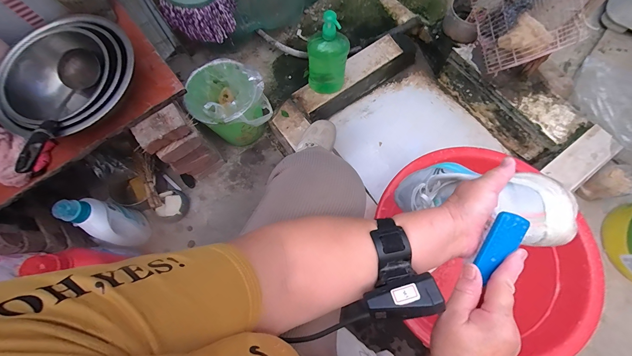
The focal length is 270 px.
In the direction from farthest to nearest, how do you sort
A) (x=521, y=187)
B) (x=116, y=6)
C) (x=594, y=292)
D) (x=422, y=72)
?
1. (x=422, y=72)
2. (x=116, y=6)
3. (x=594, y=292)
4. (x=521, y=187)

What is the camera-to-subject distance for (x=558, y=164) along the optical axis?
0.771 metres

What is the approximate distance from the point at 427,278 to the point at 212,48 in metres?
1.055

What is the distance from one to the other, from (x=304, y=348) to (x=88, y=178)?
836 millimetres

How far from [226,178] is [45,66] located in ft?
1.607

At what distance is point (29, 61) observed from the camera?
546 millimetres

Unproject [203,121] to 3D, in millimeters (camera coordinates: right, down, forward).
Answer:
(-315, -158, 751)

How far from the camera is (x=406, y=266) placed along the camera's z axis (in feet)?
0.904

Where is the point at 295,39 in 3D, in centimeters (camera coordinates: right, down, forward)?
(-8.1, -55.6, 107.6)

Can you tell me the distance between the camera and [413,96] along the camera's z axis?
3.288 feet

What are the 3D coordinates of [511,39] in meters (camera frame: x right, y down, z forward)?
(0.477, -0.337, 0.654)

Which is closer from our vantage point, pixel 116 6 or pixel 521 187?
pixel 521 187

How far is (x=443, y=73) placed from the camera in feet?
3.167

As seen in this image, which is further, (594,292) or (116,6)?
(116,6)

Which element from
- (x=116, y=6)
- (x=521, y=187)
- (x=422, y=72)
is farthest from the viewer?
(x=422, y=72)

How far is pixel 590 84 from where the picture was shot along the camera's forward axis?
0.888 meters

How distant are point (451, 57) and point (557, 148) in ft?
1.391

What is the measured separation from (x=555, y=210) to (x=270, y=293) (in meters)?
0.311

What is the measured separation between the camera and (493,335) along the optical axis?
9.32 inches

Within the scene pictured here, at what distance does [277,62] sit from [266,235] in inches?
36.08

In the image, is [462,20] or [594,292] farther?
[462,20]

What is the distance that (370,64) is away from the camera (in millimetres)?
905

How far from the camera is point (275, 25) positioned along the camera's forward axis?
105.7 centimetres
